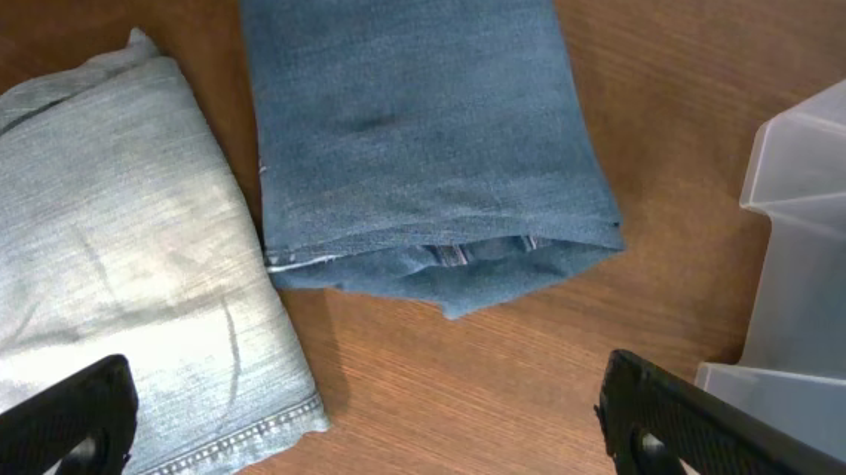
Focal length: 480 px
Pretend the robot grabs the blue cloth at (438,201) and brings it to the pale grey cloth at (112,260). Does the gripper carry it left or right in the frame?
left
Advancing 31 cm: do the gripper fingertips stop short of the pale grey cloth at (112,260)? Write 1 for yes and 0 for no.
0
